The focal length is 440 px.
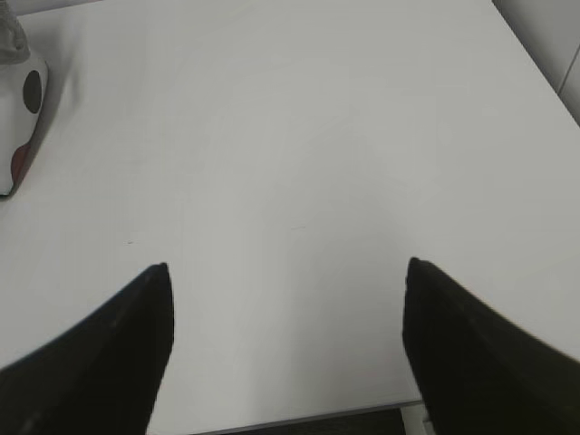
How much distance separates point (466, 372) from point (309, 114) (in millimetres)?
405

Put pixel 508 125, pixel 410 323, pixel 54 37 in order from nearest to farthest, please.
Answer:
1. pixel 410 323
2. pixel 508 125
3. pixel 54 37

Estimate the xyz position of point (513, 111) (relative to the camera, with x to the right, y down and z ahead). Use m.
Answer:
(0.218, -0.089, 0.442)

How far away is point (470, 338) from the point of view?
8.4cm

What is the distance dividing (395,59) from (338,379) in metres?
0.35

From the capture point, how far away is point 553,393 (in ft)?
0.21

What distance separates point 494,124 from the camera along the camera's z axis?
17.11 inches

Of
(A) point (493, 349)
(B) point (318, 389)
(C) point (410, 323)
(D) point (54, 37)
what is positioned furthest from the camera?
(D) point (54, 37)

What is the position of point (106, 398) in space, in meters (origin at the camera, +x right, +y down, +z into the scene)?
(-0.033, 0.035, 0.080)

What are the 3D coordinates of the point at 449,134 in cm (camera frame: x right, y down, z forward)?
(15.3, -6.5, 43.4)

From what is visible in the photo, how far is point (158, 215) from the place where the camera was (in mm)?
417

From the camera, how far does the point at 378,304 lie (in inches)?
13.58

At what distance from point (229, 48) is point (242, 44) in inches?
0.64

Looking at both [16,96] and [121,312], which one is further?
[16,96]

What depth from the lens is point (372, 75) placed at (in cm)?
49.4

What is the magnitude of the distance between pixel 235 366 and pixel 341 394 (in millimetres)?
80

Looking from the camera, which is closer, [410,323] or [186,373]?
[410,323]

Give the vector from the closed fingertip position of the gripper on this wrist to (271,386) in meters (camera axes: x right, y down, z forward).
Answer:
(-0.014, 0.108, 0.199)

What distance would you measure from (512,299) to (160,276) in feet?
1.00

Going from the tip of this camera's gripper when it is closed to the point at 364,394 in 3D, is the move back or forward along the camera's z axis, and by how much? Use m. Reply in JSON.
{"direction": "forward", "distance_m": 0.189}

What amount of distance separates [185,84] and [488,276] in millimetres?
380

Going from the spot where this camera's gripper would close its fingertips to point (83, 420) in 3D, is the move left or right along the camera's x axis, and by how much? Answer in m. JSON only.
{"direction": "left", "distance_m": 0.032}

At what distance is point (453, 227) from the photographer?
376 millimetres

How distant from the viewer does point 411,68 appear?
49.3 centimetres

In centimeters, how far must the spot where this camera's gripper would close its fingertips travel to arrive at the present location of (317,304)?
23.7

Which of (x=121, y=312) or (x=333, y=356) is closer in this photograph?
(x=121, y=312)

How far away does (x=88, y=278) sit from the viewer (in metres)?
0.39
